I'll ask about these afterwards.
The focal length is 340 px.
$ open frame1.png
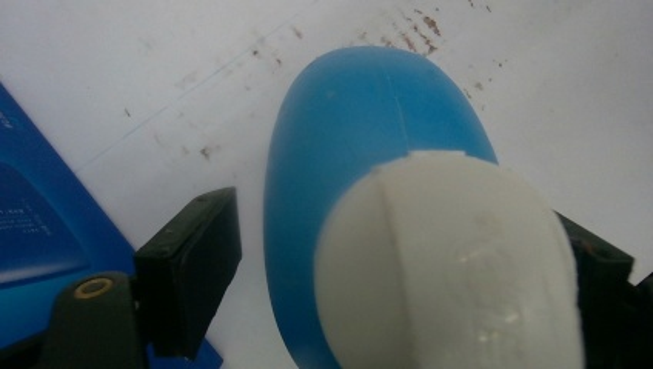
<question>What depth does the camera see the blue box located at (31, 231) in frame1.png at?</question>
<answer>I'd estimate 151 millimetres.</answer>
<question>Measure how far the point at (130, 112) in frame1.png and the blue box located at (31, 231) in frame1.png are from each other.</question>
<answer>Best guess: 98 millimetres.</answer>
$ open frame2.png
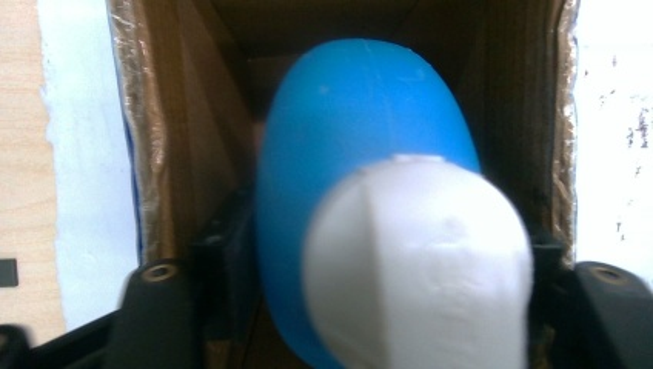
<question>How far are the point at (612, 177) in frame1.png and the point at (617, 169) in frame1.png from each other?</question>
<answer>About 7 millimetres apart.</answer>
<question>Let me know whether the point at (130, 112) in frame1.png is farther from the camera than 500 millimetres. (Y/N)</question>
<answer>N</answer>
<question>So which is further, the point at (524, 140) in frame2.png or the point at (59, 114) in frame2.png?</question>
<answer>The point at (59, 114) in frame2.png sits farther back.</answer>
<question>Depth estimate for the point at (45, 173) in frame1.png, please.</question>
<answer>Maybe 189 millimetres.</answer>
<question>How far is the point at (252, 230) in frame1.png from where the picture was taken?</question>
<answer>Approximately 223 millimetres.</answer>
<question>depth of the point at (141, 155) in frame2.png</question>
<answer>I'd estimate 71 millimetres.</answer>
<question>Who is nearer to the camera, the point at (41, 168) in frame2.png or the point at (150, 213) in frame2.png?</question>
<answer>That's the point at (150, 213) in frame2.png.</answer>
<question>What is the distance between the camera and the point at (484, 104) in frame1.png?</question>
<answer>It's roughly 236 millimetres from the lens.</answer>
